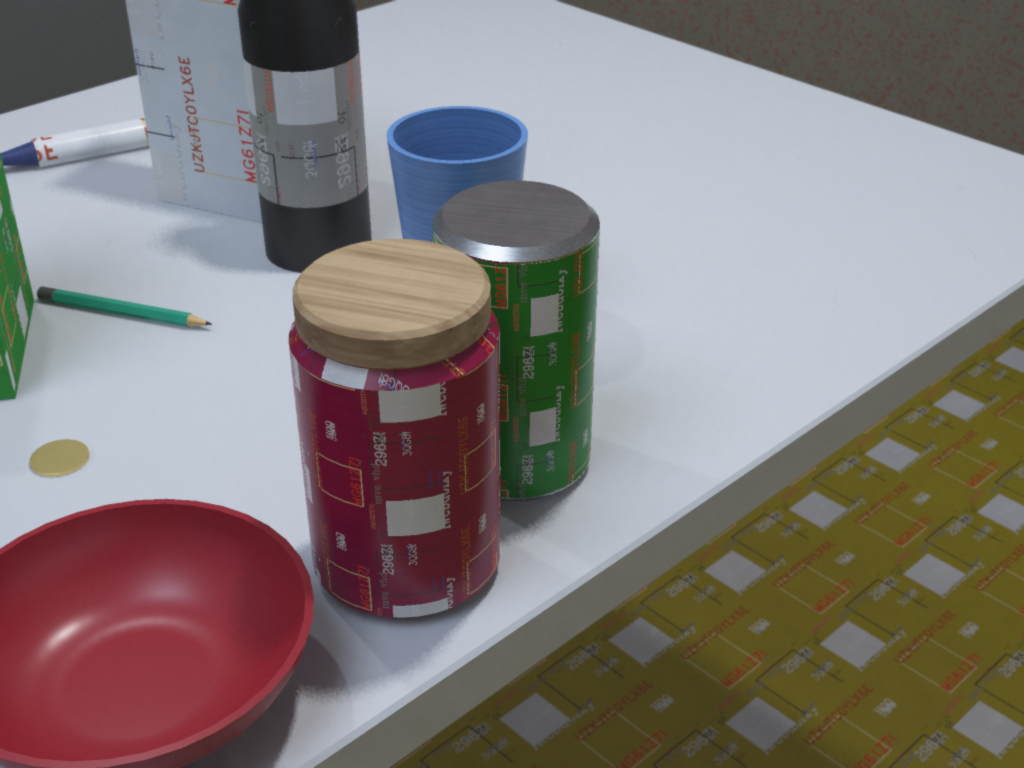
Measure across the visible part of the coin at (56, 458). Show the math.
Physical size ≈ 2.5 cm
Opposite edges: (31, 467), (87, 448)
Size in pixels = √((87 − 31)² + (467 − 448)²) = 59 px
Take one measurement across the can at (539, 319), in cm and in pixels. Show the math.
Physical size ≈ 13.0 cm
Opposite edges: (503, 181), (580, 476)
Size in pixels = √((580 − 503)² + (476 − 181)²) = 305 px
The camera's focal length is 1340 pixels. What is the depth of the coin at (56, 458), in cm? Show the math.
Depth = focal length × physical size ÷ size in pixels = 1340 × 2.5 ÷ 59 = 56.8 cm
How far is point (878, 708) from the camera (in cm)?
162.3
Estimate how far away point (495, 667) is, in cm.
51.2
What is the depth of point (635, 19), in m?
3.234
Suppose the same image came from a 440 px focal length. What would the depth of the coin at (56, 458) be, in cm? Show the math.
Depth = focal length × physical size ÷ size in pixels = 440 × 2.5 ÷ 59 = 18.6 cm
